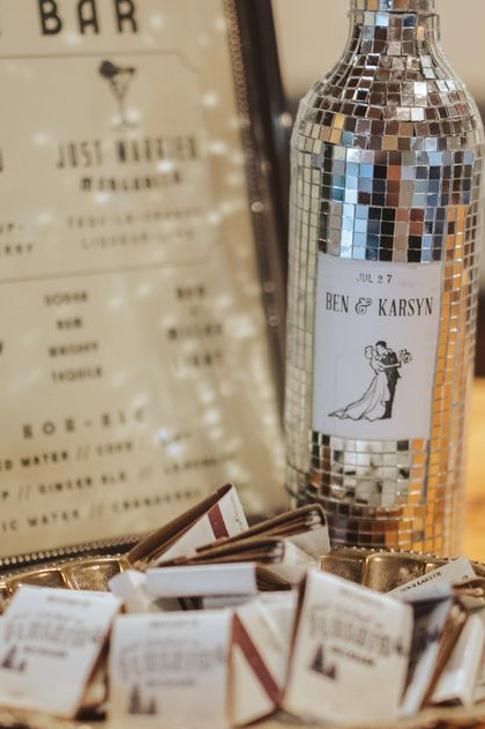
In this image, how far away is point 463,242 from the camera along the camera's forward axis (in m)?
0.67

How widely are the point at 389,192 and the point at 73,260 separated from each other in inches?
8.6

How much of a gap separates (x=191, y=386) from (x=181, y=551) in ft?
0.68

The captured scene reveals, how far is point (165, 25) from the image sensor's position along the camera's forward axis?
77 cm

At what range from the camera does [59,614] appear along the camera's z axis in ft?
1.67

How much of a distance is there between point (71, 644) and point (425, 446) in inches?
10.8

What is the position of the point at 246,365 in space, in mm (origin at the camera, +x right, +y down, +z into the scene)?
(3, 1, 802)

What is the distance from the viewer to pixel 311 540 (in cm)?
58

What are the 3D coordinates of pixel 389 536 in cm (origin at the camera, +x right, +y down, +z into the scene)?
(9, 10, 71)

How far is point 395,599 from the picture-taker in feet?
1.67

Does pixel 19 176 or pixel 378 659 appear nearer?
pixel 378 659

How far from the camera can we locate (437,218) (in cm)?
66

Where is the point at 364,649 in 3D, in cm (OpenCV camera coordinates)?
(5, 12, 49)

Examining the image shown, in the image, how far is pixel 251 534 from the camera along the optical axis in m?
0.57

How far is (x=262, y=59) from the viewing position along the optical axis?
0.80 meters

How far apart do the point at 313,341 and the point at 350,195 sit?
0.29ft

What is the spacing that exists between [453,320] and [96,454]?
0.80 ft

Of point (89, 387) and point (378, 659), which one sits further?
point (89, 387)

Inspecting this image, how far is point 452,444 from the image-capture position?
27.9 inches

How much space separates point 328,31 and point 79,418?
68 cm
